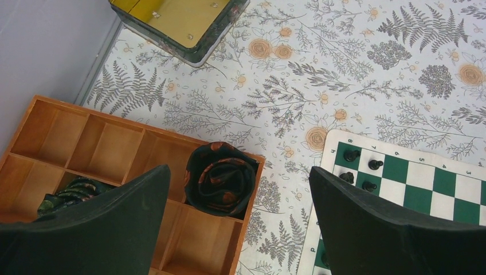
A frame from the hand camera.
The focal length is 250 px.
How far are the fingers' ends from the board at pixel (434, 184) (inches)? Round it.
14 in

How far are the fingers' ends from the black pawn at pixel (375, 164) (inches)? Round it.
12 in

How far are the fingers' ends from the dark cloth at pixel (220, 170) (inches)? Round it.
7 in

